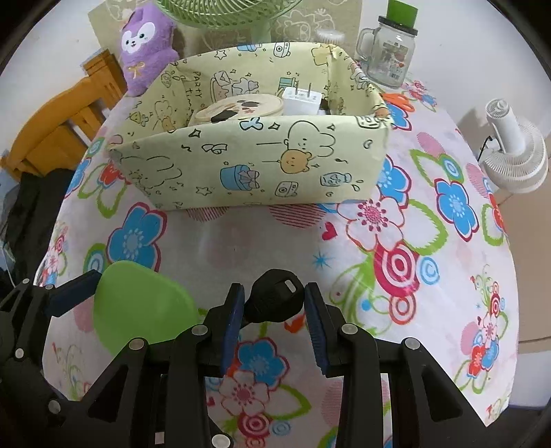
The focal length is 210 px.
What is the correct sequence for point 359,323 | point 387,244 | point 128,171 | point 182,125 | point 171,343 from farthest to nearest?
1. point 182,125
2. point 387,244
3. point 359,323
4. point 128,171
5. point 171,343

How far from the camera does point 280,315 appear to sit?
11.8 cm

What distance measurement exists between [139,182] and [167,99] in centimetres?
9.7

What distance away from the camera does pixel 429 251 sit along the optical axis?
0.17 meters

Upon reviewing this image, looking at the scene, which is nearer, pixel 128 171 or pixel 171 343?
pixel 171 343

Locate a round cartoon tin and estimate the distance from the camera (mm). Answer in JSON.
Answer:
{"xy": [238, 104], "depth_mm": 167}

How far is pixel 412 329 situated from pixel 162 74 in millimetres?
344

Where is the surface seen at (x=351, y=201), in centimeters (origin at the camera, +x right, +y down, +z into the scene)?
(7.3, -3.2, 18.9)

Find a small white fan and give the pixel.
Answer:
(517, 155)

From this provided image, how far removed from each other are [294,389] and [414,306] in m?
0.12

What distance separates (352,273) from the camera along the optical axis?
166 millimetres

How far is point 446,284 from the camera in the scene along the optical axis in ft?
0.50

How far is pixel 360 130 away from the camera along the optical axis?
4.02 inches

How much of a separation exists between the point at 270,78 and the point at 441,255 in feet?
0.87

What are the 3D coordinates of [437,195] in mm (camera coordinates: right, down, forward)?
(190, -47, 190)

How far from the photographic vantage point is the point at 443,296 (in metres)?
0.15

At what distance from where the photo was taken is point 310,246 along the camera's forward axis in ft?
0.58

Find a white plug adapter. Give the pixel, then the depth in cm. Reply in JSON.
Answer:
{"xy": [301, 100], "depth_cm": 17.7}

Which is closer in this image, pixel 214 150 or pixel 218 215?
pixel 214 150

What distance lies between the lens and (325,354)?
0.07 metres

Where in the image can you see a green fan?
(220, 13)
